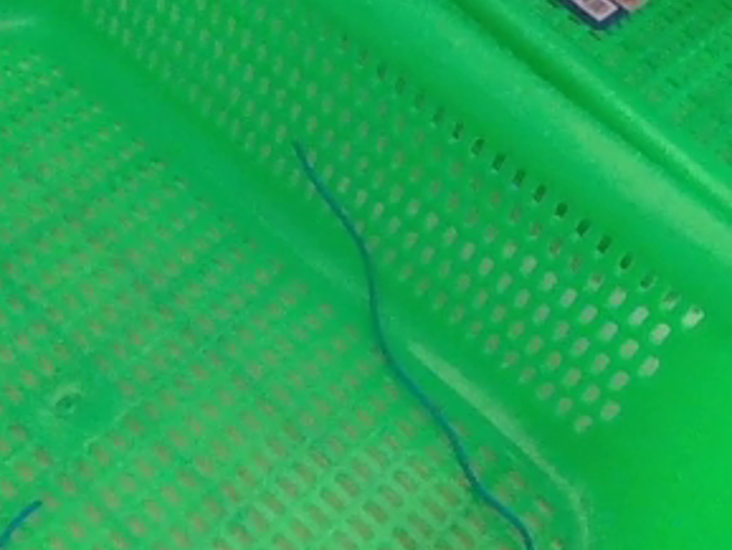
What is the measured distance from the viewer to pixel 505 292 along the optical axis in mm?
299

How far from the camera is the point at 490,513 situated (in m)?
0.305

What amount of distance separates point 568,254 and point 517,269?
0.019 metres

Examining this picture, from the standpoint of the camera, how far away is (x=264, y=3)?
305mm

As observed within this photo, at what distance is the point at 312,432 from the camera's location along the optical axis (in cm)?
31.1

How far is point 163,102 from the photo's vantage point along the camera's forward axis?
0.359 m

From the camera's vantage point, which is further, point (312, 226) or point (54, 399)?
point (312, 226)

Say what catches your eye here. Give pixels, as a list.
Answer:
- thin blue cable (454, 439)

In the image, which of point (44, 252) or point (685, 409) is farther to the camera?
point (44, 252)

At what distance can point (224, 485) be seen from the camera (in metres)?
0.299

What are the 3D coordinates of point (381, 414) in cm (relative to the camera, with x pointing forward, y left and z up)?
(31.6, -0.5, -4.4)

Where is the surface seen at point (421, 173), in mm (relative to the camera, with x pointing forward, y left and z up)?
(297, -16, 30)

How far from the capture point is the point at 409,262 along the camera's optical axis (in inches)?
12.64

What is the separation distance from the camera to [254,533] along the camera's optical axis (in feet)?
0.962

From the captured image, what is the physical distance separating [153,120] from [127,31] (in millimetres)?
33

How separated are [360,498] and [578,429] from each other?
0.069 m

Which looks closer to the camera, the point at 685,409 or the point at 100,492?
the point at 685,409

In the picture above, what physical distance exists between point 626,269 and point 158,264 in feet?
0.503
